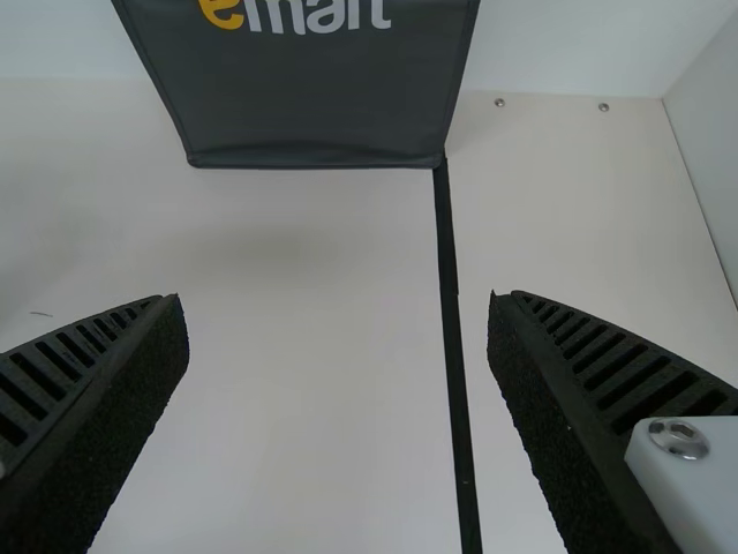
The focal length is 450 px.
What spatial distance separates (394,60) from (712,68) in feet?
1.312

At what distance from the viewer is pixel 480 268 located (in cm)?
48.4

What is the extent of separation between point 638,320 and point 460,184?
0.787ft

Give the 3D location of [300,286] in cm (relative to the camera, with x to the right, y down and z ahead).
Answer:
(-7.1, 1.0, 46.5)

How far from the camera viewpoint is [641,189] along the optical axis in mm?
540

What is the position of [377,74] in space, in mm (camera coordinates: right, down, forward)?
(7, -183, 408)

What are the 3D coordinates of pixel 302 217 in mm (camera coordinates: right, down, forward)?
(-74, -65, 501)

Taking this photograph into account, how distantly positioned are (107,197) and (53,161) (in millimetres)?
89

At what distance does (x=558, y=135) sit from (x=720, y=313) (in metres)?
0.272

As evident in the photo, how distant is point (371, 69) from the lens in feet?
1.319

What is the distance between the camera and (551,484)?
79 mm

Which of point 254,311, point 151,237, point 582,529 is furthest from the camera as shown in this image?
point 151,237

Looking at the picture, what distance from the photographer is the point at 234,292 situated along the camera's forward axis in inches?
18.11

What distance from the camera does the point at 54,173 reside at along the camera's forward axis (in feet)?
1.679

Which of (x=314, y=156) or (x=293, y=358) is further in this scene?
(x=314, y=156)

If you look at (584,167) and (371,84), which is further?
(584,167)

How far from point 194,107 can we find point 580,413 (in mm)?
469

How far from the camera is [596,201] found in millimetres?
529

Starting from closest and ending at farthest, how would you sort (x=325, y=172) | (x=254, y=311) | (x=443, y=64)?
(x=443, y=64)
(x=254, y=311)
(x=325, y=172)

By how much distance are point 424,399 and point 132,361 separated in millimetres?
362

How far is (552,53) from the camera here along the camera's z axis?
0.546 m

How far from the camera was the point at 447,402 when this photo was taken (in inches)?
16.64

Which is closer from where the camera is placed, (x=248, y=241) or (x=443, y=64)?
(x=443, y=64)
